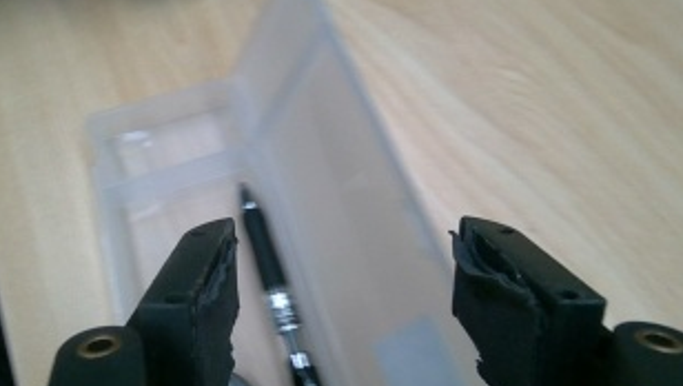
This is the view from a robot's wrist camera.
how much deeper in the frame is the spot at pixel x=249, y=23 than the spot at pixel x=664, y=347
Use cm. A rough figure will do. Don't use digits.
twenty-two centimetres
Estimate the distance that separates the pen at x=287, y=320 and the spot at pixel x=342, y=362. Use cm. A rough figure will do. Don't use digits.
three centimetres
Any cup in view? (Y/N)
N
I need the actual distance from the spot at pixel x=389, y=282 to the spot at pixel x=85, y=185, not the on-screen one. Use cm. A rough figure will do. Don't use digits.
fifteen centimetres
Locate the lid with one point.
x=358, y=245
